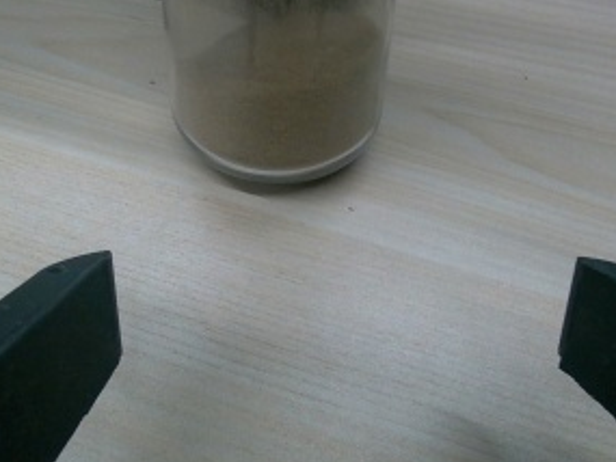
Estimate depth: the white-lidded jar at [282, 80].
The depth is 105 mm.
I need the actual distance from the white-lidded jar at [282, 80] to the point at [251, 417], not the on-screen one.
Roughly 71 mm.
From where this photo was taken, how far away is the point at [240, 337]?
100 mm.
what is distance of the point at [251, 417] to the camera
The camera is 91 mm from the point at [251, 417].
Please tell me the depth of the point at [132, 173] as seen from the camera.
The point at [132, 173] sits about 126 mm away.
